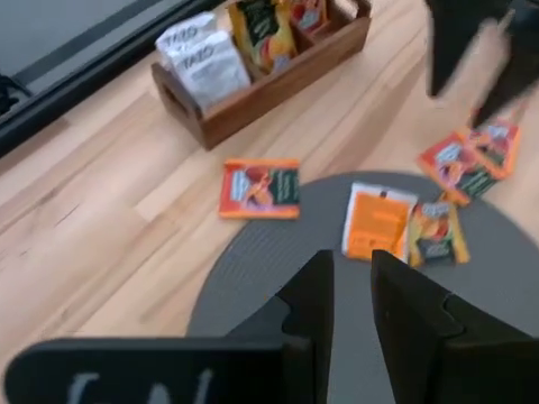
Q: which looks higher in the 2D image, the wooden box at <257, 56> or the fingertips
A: the wooden box at <257, 56>
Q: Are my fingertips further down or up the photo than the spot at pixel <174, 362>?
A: up
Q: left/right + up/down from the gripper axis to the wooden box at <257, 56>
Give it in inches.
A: 3.0 to the left; 2.8 up
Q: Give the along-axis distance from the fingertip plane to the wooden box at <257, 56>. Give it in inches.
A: 12.0
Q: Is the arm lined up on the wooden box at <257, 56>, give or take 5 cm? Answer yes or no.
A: no
